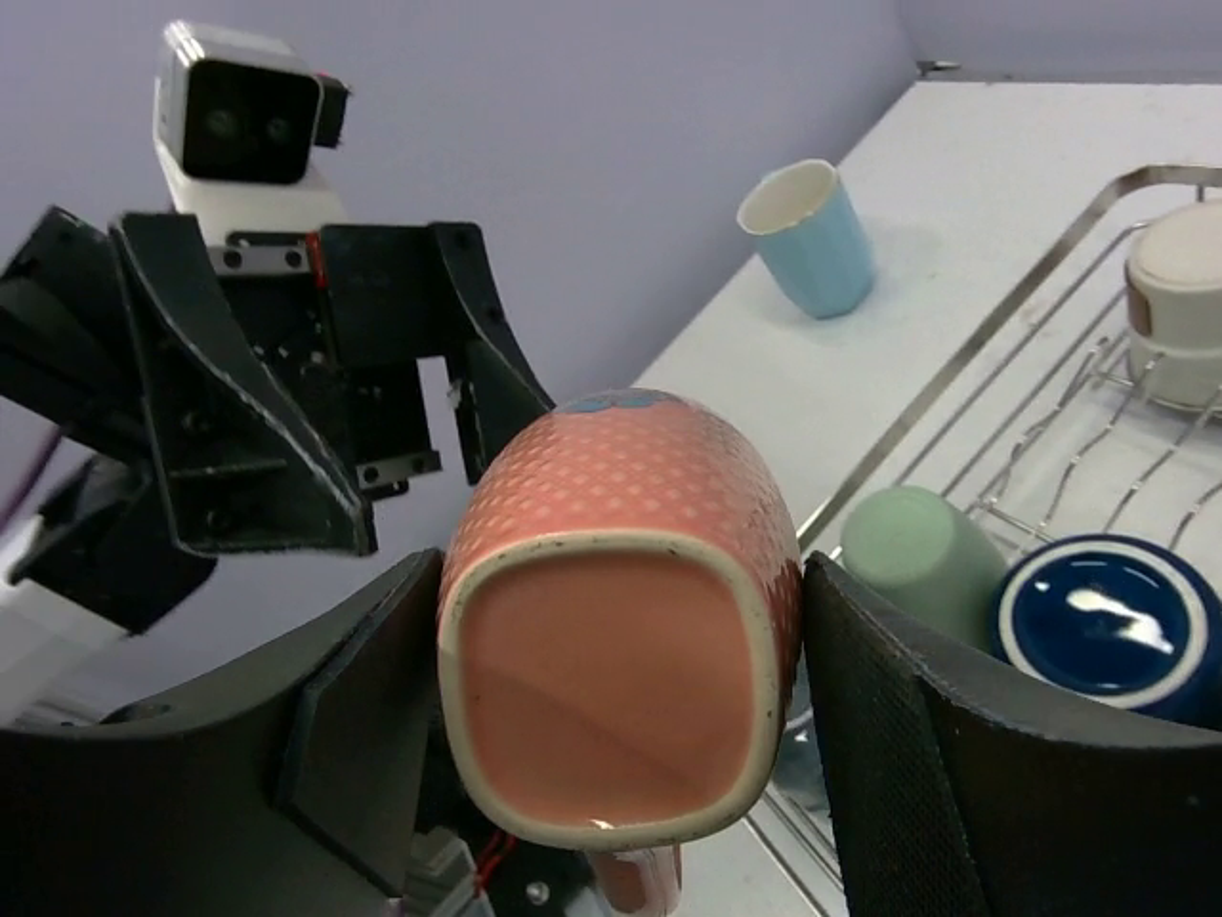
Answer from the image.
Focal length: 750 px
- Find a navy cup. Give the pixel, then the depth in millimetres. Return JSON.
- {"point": [1106, 621], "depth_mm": 289}
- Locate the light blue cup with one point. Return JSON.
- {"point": [810, 239]}
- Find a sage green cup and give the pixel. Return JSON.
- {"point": [919, 554]}
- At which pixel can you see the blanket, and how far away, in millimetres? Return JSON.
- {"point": null, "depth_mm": null}
